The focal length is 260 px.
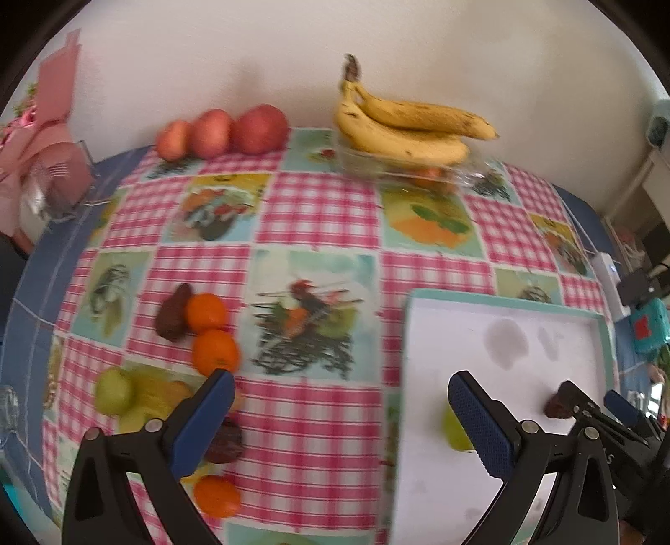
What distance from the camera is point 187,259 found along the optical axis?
0.227 m

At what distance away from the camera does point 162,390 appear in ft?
0.566

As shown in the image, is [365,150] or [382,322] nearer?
[382,322]

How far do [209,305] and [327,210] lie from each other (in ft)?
0.494

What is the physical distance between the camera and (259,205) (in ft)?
0.846

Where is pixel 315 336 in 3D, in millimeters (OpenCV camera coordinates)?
(-19, 33, 204)

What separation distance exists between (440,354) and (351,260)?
0.374 feet

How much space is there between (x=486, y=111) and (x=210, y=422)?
0.491 meters

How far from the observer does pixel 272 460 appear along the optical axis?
15.9 cm

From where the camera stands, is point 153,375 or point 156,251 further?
point 156,251

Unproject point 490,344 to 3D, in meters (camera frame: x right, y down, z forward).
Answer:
(0.138, 0.045, 0.204)

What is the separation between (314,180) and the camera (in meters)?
0.284

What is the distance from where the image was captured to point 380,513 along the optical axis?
142 millimetres

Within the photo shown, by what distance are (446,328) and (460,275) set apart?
0.058 m

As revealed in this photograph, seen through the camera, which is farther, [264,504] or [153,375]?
[153,375]

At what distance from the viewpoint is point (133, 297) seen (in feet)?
0.677

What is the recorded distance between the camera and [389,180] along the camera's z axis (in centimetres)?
28.6
